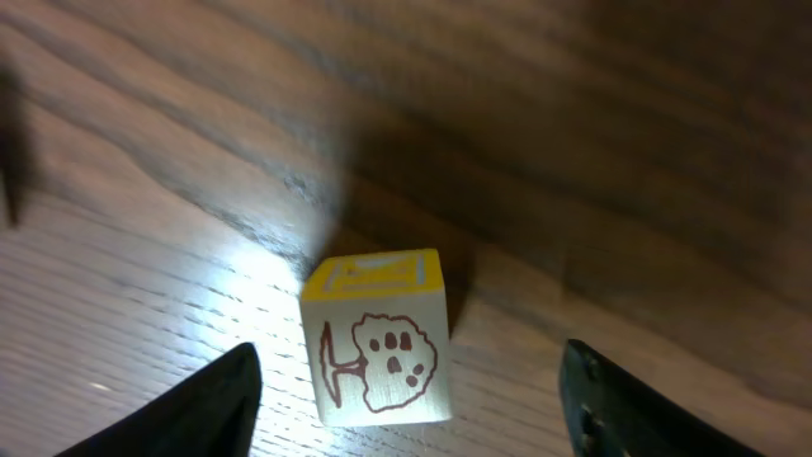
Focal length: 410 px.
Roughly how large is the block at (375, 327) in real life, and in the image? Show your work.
Actual span: about 3.9 cm
Edges: (369, 255), (384, 422)
Span in pixels = sqrt((384 - 369)^2 + (422 - 255)^2) = 168 px
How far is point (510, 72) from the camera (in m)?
0.10
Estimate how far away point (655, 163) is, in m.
0.11
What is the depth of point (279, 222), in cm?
11.1
